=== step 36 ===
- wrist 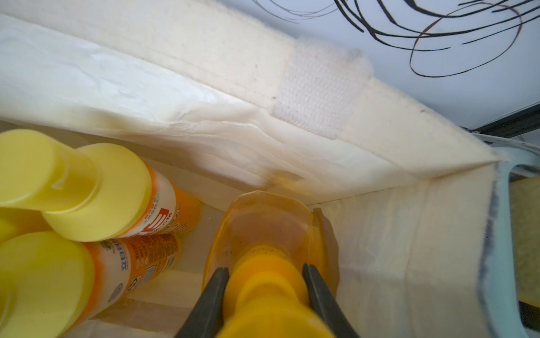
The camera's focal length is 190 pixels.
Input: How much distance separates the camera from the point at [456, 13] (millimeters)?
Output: 255
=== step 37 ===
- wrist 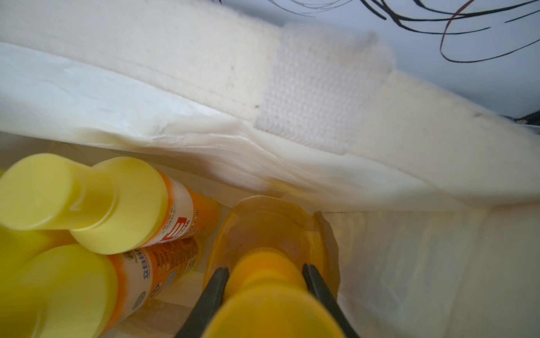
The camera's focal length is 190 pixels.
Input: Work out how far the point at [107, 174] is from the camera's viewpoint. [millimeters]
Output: 94
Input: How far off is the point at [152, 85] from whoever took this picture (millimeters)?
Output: 71
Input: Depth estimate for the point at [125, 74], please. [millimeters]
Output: 70
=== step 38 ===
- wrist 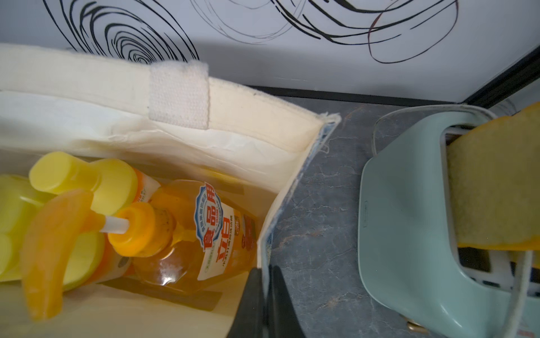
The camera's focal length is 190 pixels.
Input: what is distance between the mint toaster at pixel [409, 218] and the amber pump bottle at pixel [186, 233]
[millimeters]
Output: 228
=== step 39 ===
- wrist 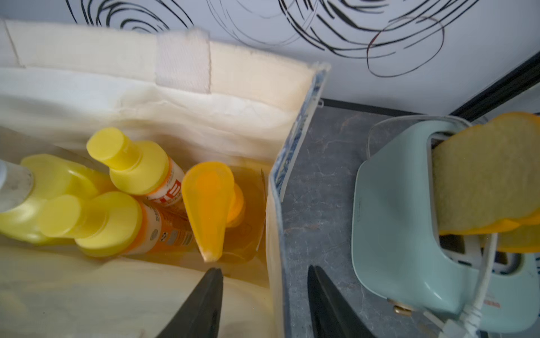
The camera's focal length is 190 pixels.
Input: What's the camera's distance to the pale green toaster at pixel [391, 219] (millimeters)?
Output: 250
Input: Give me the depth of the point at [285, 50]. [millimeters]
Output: 403
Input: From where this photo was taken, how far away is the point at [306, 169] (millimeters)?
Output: 403
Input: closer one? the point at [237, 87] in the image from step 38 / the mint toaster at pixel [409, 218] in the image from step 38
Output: point at [237, 87] in the image from step 38
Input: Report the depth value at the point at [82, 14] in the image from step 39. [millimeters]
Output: 419
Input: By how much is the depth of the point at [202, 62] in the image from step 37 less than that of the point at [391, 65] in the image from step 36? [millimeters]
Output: 272
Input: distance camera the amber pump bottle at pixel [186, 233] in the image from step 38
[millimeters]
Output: 131
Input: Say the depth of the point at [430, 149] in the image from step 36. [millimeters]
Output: 85
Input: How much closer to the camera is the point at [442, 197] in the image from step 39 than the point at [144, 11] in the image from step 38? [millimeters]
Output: 134
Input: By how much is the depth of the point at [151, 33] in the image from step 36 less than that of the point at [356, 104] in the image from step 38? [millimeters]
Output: 339
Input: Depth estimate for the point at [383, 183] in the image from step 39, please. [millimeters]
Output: 287
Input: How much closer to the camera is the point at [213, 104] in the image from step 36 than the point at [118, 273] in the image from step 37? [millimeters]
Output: 22
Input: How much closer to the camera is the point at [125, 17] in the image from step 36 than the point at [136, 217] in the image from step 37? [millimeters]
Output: 28
